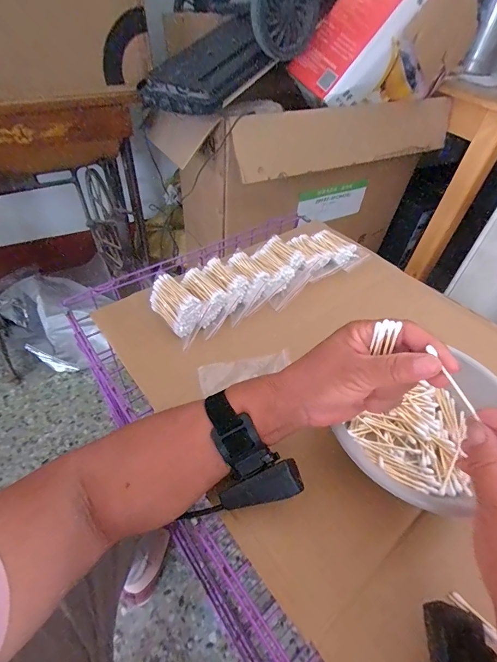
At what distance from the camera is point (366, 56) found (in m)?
0.783

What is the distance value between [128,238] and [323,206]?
645 mm

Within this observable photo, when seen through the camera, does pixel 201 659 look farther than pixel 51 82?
Yes

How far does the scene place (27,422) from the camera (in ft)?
3.114

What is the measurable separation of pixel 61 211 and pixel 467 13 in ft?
3.947

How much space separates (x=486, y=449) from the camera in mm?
218

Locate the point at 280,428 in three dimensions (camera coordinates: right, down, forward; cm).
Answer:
(2.8, 8.3, 28.8)

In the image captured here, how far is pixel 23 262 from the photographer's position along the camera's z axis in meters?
1.344

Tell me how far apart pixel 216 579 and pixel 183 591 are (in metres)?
0.072

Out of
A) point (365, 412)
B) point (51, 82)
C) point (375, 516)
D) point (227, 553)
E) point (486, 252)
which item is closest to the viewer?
point (375, 516)

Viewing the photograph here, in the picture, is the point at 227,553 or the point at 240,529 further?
the point at 227,553

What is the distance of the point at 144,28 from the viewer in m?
0.714

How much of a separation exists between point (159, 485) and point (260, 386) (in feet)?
0.400

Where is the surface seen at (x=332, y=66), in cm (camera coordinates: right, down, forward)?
(20.2, -63.6, 80.6)

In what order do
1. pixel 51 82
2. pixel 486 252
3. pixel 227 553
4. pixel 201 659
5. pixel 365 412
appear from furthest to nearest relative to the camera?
pixel 486 252 > pixel 227 553 > pixel 201 659 > pixel 51 82 > pixel 365 412

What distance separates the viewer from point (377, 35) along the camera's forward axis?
2.480 ft

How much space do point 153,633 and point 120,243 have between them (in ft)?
3.355

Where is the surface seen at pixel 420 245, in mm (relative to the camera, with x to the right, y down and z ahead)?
(651, -323, 1271)

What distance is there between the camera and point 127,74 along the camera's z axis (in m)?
0.729

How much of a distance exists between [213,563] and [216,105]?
99.6 cm

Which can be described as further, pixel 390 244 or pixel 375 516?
pixel 390 244

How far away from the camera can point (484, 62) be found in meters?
1.091

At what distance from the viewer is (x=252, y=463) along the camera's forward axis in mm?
294
